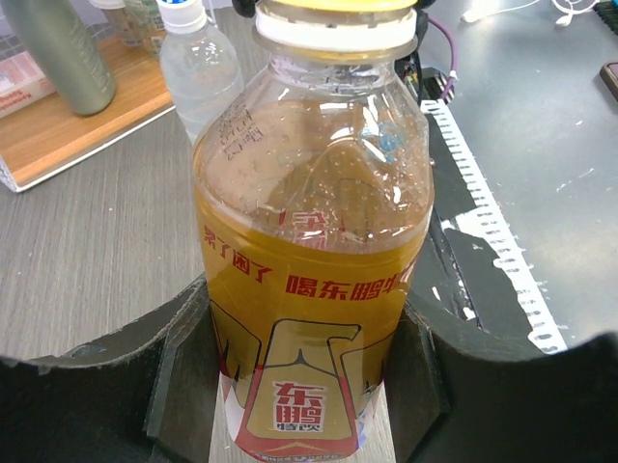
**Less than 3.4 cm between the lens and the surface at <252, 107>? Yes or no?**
No

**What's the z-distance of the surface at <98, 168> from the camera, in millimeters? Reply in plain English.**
The distance from the camera to the surface at <98, 168> is 450 mm.

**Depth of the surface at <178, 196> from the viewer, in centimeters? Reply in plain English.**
The depth of the surface at <178, 196> is 42.7 cm.

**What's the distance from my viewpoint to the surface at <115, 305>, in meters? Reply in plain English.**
In this image, the depth of the surface at <115, 305> is roughly 0.365 m.

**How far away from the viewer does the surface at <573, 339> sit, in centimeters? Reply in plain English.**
In camera coordinates, the surface at <573, 339> has a depth of 33.4 cm.

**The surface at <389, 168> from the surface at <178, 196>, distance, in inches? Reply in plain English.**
The segment joining the surface at <389, 168> and the surface at <178, 196> has a length of 15.3 in.

